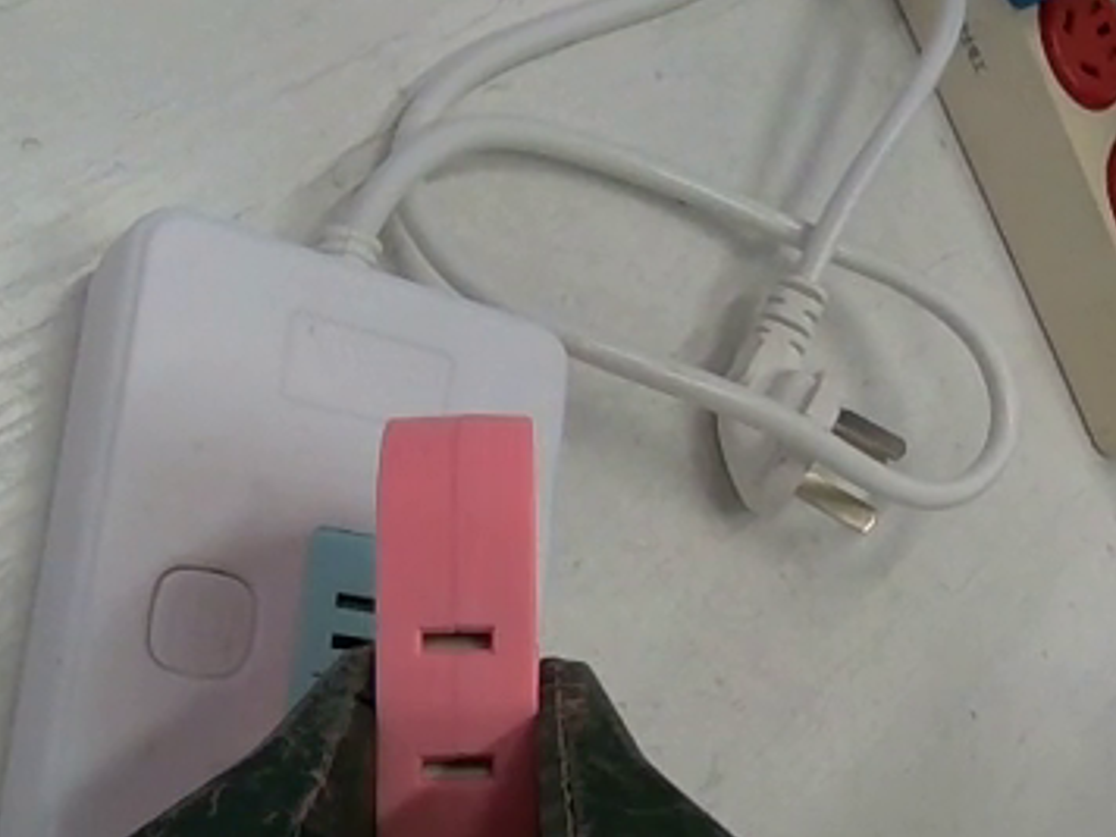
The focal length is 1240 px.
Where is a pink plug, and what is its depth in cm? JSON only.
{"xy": [462, 540], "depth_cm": 12.7}
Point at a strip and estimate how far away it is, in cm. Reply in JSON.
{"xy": [199, 456], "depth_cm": 17.9}
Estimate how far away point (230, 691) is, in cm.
17.7
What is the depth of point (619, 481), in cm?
25.8
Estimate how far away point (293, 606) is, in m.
0.18
